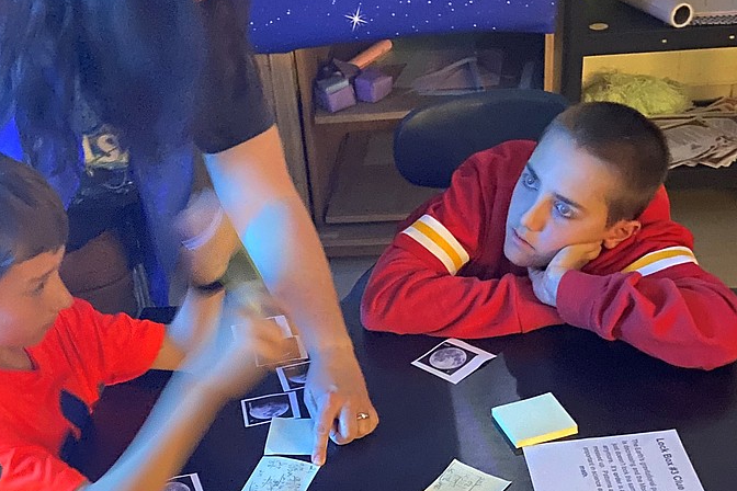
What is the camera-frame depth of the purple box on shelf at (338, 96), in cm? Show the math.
Edges: (317, 102), (354, 88)
True span parallel to the image plane ~ 10.7 cm
Span in pixels = sqrt((354 - 317)**2 + (102 - 88)**2) = 40 px
Focal length ~ 890 px
Depth = focal length * true span / span in pixels = 890 * 10.7 / 40 = 238.1 cm
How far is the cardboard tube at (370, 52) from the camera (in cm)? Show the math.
Edges: (353, 66), (392, 41)
True span parallel to the image plane ~ 13.1 cm
Span in pixels = sqrt((392 - 353)**2 + (66 - 41)**2) = 46 px
Depth = focal length * true span / span in pixels = 890 * 13.1 / 46 = 253.5 cm
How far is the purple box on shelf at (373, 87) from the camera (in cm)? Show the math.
Edges: (352, 83), (393, 83)
True span parallel to the image plane ~ 11.4 cm
Span in pixels = 393 - 352 = 41 px
Depth = focal length * true span / span in pixels = 890 * 11.4 / 41 = 247.5 cm
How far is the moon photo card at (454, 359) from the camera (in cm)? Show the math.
Edges: (411, 363), (495, 355)
True span parallel to the image plane ~ 11.9 cm
Span in pixels = sqrt((495 - 411)**2 + (363 - 355)**2) = 84 px
Depth = focal length * true span / span in pixels = 890 * 11.9 / 84 = 126.1 cm
